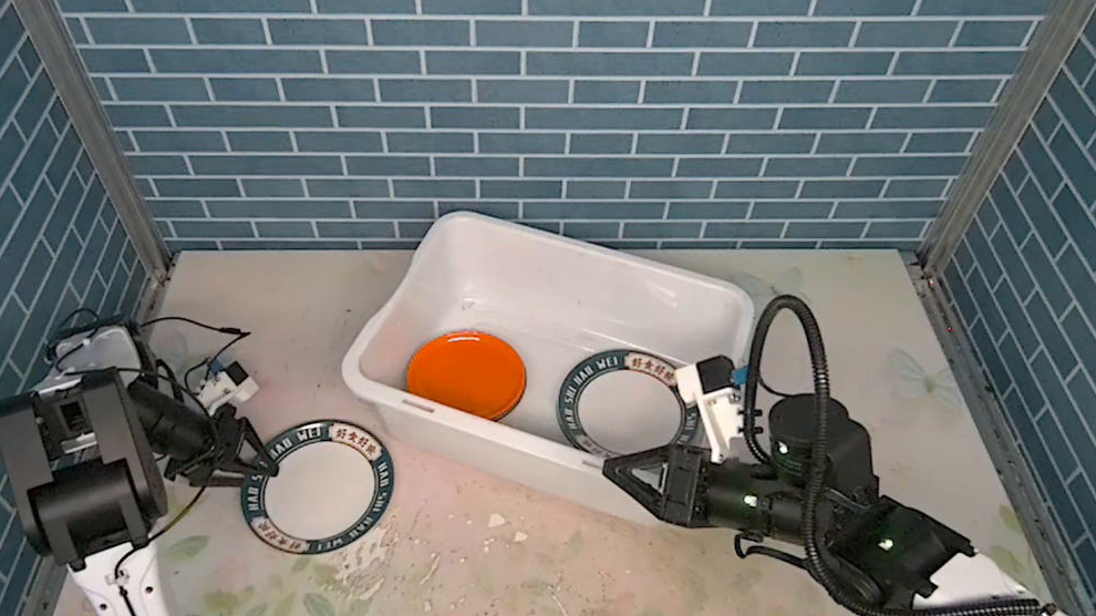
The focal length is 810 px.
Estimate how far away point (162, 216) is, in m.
1.216
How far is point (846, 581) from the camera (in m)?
0.575
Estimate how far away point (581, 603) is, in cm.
89.9
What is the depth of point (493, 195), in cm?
118.3
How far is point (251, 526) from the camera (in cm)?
94.0
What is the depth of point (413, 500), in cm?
97.8
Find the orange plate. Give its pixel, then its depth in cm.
(479, 372), 106.3 cm
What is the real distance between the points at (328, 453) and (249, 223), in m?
0.418
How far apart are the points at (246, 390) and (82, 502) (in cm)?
37.7
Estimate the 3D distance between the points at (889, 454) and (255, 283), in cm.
91.0
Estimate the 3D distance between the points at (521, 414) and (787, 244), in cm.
51.8
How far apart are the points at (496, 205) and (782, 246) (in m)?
0.449
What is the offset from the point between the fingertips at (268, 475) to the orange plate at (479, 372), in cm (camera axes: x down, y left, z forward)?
-12.0, -25.1, 8.2
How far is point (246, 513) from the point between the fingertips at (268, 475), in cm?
5.3
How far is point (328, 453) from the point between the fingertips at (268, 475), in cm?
7.5
